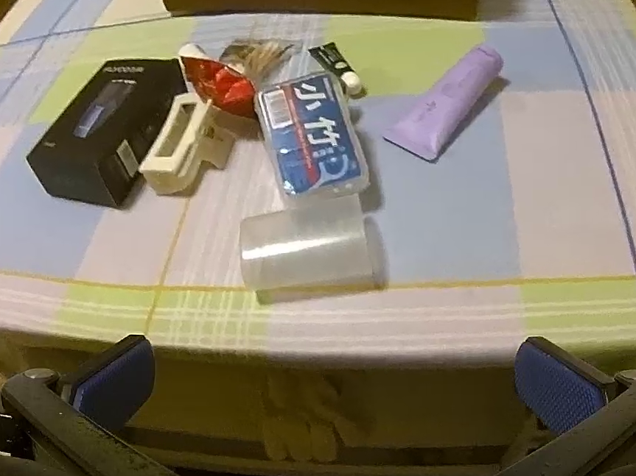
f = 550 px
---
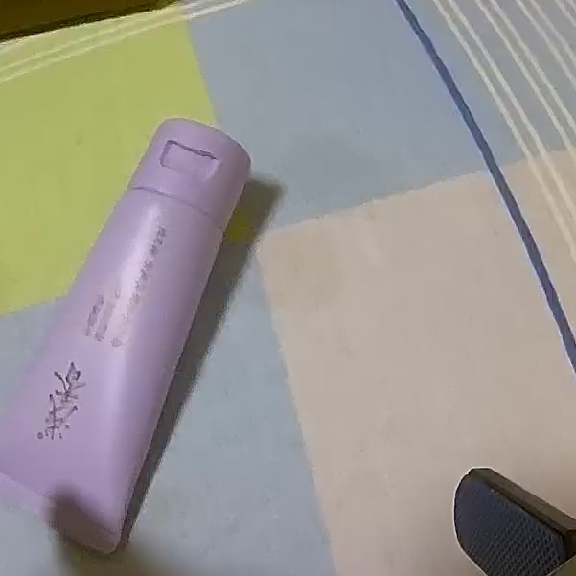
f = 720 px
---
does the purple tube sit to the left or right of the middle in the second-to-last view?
right
